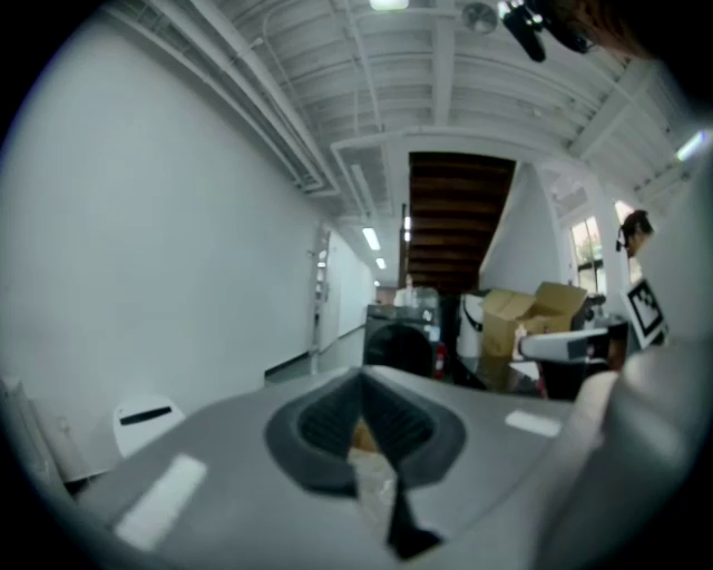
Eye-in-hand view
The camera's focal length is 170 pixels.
> Tell me the distance from the viewpoint to the surface at 310,237.
2.27m or so.
> Pick the nearer of the surface at 226,386 and the surface at 329,150.
The surface at 226,386 sits closer.
> The surface at 352,297 farther than the surface at 256,303 by?
Roughly 2.82m farther from the camera.
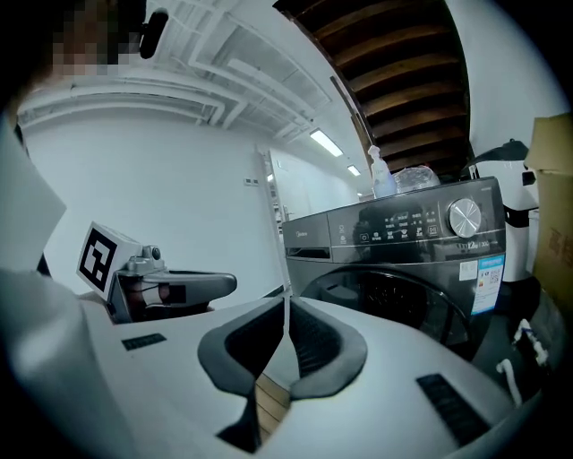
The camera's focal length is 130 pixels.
> Tell me the distance from the viewpoint to the surface at 200,193.
1.16m or so.
> Pick the nearer of the surface at 313,279 and the surface at 255,214.
The surface at 313,279 sits closer.
> The surface at 310,238 farther than the surface at 402,277 by?
Roughly 0.18m farther from the camera.
